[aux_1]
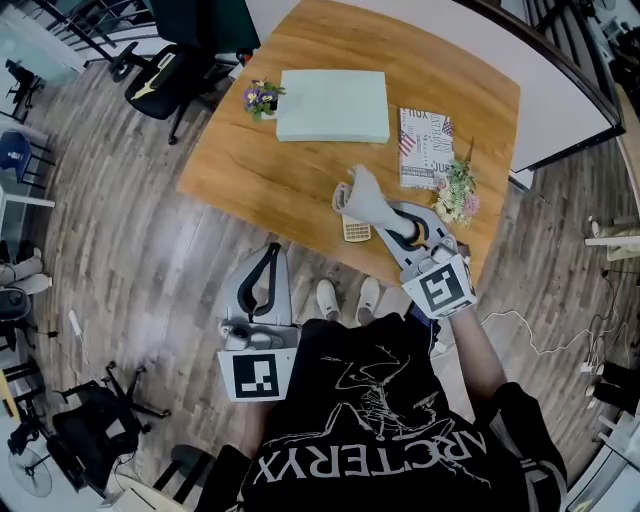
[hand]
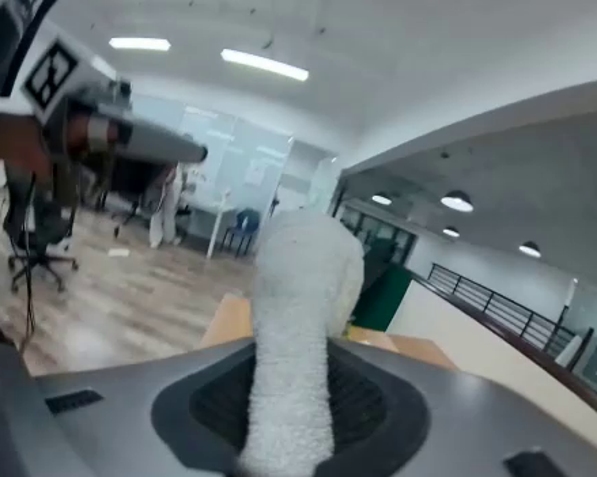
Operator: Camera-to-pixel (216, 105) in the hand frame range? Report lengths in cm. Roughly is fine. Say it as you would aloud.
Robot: Three hundred seven centimetres.
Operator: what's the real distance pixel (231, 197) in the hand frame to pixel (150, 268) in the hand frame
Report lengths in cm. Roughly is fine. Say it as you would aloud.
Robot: One hundred ninety-nine centimetres.
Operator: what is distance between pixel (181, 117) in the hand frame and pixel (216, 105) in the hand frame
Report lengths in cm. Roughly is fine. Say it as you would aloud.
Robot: Sixty-nine centimetres.
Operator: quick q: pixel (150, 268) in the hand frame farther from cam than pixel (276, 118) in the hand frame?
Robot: No.
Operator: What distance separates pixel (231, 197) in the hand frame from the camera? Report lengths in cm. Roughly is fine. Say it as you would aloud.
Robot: Three hundred forty-eight centimetres.
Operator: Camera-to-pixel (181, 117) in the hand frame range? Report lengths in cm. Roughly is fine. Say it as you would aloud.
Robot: Three hundred six centimetres.
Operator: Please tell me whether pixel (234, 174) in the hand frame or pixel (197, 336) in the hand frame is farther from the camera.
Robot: Pixel (234, 174) in the hand frame.
